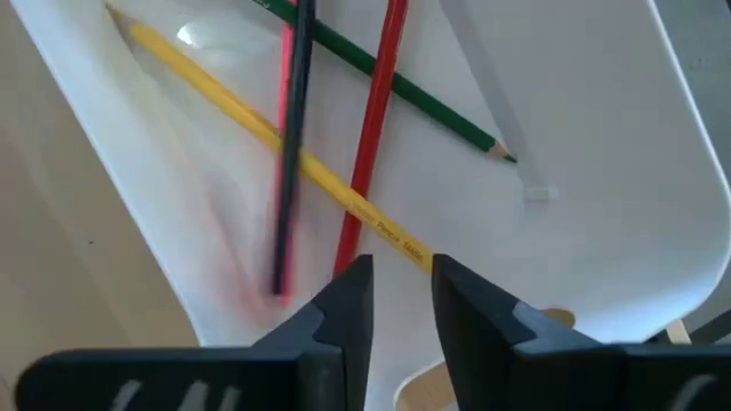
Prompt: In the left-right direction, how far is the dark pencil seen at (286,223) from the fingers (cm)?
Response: left: 4.7 cm

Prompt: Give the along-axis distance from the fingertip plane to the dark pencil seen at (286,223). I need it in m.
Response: 0.045 m

